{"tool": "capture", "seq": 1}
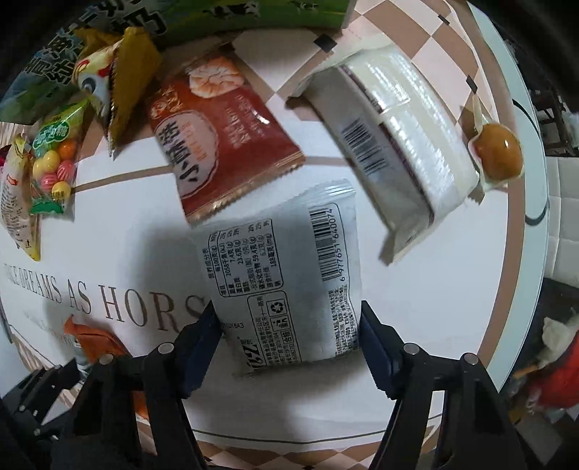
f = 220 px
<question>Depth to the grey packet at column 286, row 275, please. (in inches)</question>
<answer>3.6 inches.</answer>
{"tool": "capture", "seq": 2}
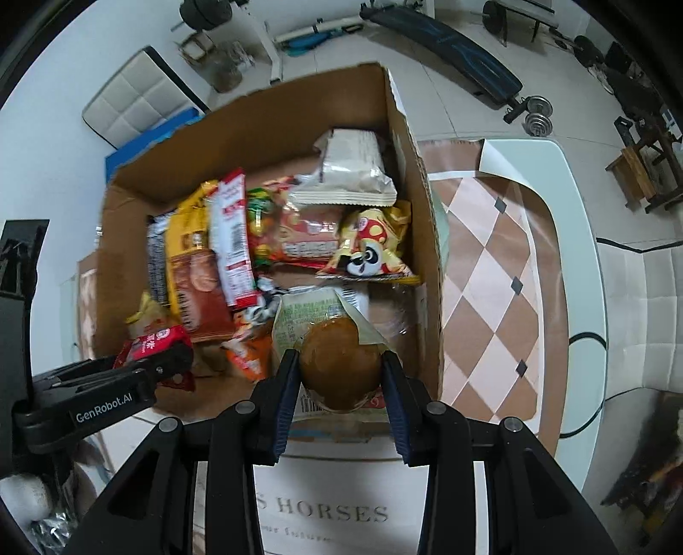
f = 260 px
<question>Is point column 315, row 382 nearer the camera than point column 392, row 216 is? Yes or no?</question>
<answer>Yes.</answer>
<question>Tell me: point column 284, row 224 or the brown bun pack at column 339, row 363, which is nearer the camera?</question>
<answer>The brown bun pack at column 339, row 363.</answer>
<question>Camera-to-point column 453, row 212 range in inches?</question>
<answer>9.2 inches.</answer>
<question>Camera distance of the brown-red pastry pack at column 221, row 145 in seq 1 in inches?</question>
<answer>3.7 inches.</answer>
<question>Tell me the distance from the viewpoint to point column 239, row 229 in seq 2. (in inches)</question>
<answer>8.9 inches.</answer>
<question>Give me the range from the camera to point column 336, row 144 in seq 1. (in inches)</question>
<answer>3.8 inches.</answer>
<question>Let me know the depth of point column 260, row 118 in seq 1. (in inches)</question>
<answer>3.6 inches.</answer>
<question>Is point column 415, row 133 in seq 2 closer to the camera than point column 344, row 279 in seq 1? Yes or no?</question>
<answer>No.</answer>
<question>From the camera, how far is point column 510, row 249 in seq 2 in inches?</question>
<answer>8.6 inches.</answer>
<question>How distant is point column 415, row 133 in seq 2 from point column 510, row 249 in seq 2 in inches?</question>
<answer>40.0 inches.</answer>
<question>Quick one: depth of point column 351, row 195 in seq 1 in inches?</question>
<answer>3.4 inches.</answer>
